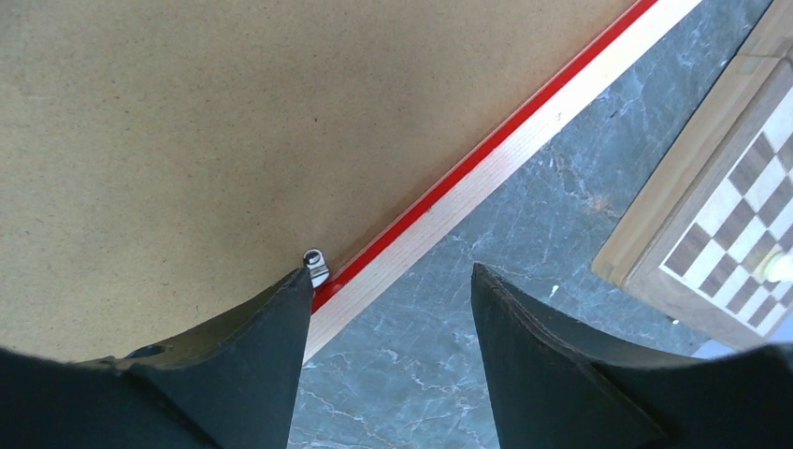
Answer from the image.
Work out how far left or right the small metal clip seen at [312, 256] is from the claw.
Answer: left 30 mm
